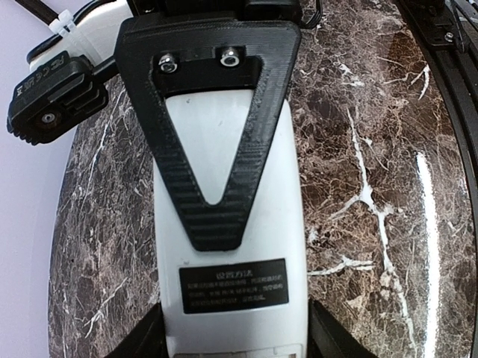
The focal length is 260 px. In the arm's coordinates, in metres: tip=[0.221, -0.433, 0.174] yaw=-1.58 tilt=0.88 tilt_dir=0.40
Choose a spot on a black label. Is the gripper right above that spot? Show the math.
Black label: pixel (251, 285)
Spot straight below the gripper: (239, 315)
Error right in the image ≈ 0.012 m
Error up in the image ≈ 0.013 m
Image right, in the arm's axes = (cos(yaw), sin(yaw)) = (cos(-1.58), sin(-1.58)) = (-0.009, -1.000)
Image up, in the arm's axes = (-sin(yaw), cos(yaw)) = (1.000, -0.009)
Move = error right × image right + error up × image up = 0.012 × (-0.009, -1.000) + 0.013 × (1.000, -0.009) = (0.013, -0.012) m
New position = tip + move = (0.221, -0.433) + (0.013, -0.012) = (0.234, -0.445) m
Length of the move = √(0.013² + (-0.012)²) = 0.018 m
Lined up (within 0.02 m)? 0.018 < 0.02, so yes
